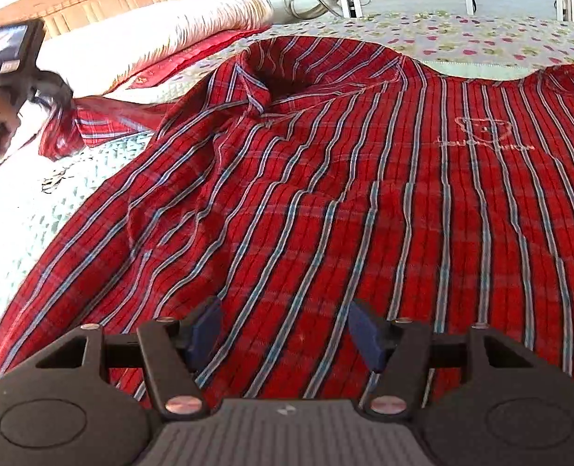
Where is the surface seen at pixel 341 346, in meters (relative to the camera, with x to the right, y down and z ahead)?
(0.026, 0.054, 0.159)

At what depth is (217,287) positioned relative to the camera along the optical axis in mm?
209

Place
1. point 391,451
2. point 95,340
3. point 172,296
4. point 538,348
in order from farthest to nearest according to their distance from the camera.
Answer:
1. point 172,296
2. point 538,348
3. point 95,340
4. point 391,451

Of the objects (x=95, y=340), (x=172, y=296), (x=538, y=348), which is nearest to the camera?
(x=95, y=340)

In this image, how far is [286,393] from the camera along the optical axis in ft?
0.48

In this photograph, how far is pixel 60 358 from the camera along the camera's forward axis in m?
0.07

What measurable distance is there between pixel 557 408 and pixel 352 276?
0.475ft

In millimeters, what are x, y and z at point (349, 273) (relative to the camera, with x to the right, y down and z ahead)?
(35, 23, 192)

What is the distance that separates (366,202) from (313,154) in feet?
0.28

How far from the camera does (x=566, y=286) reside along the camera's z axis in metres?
0.14

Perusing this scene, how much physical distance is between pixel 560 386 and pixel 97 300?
263mm

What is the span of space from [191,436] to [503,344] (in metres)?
0.07

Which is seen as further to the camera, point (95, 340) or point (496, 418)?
point (95, 340)

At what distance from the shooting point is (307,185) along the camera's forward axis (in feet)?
0.87

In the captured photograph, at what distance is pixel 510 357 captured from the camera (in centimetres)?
6.8

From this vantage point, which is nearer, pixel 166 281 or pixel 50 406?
pixel 50 406

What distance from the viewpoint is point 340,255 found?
0.20 meters

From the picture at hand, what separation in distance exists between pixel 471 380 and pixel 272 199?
212mm

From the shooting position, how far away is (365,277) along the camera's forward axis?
0.614 ft

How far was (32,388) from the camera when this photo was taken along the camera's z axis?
5.2 cm

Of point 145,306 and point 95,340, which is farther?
point 145,306

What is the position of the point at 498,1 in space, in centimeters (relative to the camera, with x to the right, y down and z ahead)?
(114.2, -125.6, 131.1)

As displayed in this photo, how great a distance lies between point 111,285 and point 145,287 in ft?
0.11
